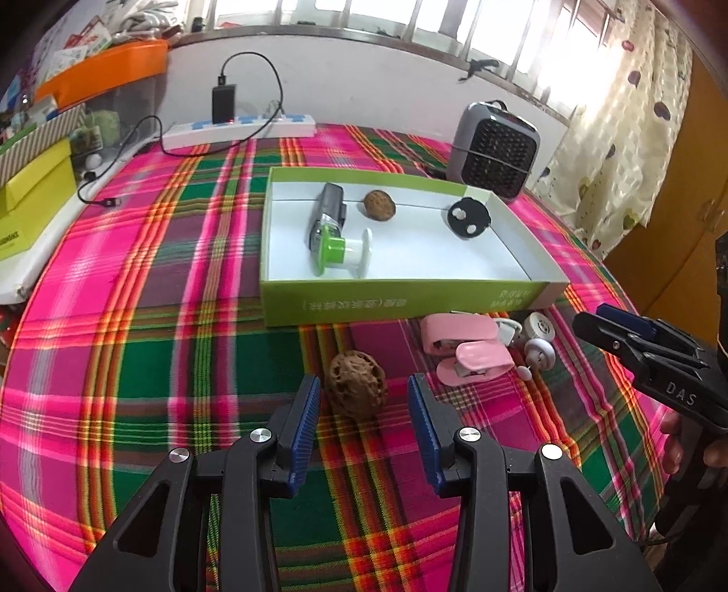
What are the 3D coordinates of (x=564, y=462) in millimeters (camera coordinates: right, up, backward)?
(58, -44, -56)

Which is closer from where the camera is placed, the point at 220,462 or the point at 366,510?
the point at 220,462

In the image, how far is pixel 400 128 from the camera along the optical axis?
539 mm

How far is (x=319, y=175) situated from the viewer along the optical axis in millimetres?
227

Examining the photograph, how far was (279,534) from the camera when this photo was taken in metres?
0.088

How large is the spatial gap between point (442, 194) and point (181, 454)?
0.974 ft

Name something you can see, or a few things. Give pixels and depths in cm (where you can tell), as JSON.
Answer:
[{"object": "shallow green box", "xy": [409, 300], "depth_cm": 15.9}, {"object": "orange bin", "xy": [105, 73]}, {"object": "black round case", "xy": [468, 217], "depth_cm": 24.9}, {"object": "brown walnut", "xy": [357, 382], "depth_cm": 11.8}]

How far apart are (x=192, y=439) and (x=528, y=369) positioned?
198 millimetres

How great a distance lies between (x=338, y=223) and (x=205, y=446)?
0.159 m

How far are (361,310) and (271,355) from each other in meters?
0.056

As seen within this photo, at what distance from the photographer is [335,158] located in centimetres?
33.4

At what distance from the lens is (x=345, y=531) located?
0.309ft

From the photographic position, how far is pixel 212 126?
1.050ft

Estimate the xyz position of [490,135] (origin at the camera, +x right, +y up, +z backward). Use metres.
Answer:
(0.156, 0.214, -0.270)

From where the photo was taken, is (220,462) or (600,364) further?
(600,364)

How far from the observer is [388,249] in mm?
219

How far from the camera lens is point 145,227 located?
0.612 ft

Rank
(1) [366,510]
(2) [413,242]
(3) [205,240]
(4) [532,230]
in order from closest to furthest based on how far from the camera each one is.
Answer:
(1) [366,510]
(3) [205,240]
(2) [413,242]
(4) [532,230]
